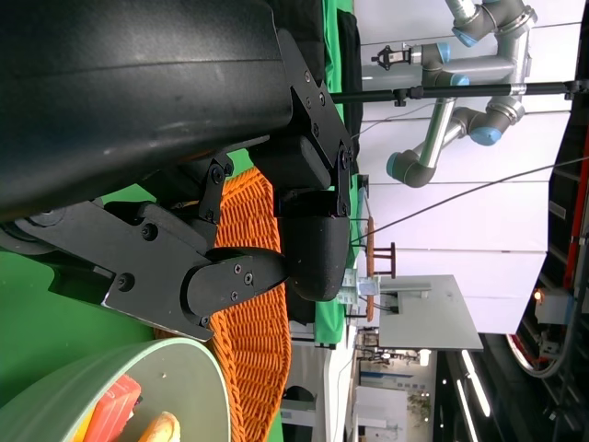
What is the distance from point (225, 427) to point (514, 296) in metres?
2.25

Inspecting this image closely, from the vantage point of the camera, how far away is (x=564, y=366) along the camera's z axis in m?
3.77

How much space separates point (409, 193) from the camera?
2.02 meters

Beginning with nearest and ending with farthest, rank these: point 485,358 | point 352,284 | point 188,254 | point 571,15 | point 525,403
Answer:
point 188,254 < point 352,284 < point 571,15 < point 525,403 < point 485,358

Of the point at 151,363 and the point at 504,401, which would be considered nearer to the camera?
the point at 151,363

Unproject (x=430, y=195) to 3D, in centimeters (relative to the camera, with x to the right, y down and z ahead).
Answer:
(72.0, -14.4, 200.8)

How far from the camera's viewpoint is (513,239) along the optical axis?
6.285ft

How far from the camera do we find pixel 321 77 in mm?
809

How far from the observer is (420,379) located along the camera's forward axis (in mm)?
5270

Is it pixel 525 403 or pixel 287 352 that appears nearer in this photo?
pixel 287 352

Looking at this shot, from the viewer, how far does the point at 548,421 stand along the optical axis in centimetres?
412.0

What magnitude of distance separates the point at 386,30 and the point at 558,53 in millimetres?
745

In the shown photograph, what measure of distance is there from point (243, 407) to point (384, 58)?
4.087 ft

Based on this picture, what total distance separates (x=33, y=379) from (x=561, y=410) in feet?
15.99

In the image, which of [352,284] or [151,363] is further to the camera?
[352,284]

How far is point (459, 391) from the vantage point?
5.25m

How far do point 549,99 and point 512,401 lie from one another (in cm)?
427.3

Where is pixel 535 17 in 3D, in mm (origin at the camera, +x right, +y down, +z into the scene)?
(873, -758, 1328)

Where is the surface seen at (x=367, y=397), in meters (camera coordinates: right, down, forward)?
(1.014, 2.657, 5.439)

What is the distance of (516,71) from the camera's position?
1.42 meters

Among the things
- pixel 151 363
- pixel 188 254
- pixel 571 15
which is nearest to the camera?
pixel 188 254

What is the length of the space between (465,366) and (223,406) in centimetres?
592.4

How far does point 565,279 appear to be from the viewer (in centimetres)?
399.0
